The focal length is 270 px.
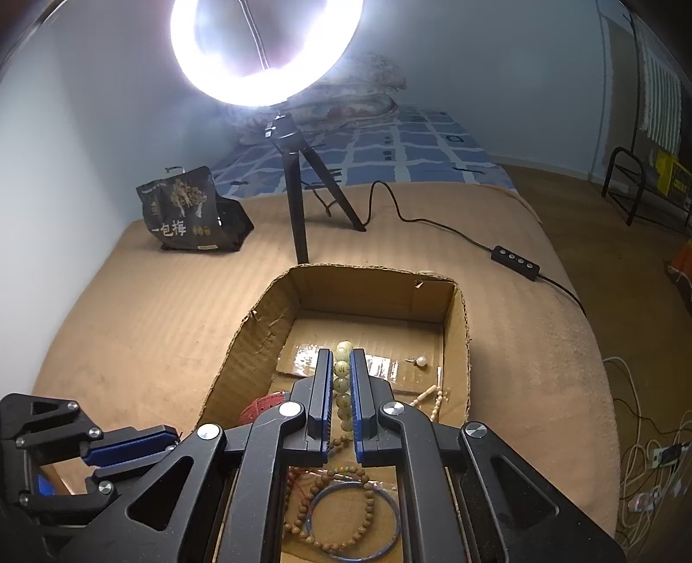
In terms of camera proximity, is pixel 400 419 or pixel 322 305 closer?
pixel 400 419

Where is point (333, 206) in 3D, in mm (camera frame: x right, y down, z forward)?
(-13, -141, 450)

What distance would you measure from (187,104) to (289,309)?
98.0 centimetres

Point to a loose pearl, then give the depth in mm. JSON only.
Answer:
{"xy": [420, 361], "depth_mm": 218}

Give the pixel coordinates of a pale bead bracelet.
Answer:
[343, 377]

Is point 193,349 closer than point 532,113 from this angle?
Yes

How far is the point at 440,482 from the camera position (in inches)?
1.82

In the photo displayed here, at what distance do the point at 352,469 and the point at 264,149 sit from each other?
1.027 metres

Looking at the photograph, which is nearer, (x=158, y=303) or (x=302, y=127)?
(x=158, y=303)

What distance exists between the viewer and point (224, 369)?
0.186 m

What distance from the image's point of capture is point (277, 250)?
1.273 ft

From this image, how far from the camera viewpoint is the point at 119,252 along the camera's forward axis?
51.2 centimetres

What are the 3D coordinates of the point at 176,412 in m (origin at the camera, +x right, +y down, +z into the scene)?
(-0.174, 0.133, 0.221)

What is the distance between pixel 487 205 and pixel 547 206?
3.169 feet

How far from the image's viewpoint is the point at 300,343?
10.08 inches

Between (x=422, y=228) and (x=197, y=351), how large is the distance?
0.347 m

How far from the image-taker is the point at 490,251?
316 mm

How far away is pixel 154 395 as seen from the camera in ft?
0.777

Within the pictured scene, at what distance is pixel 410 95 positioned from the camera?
44.37 inches
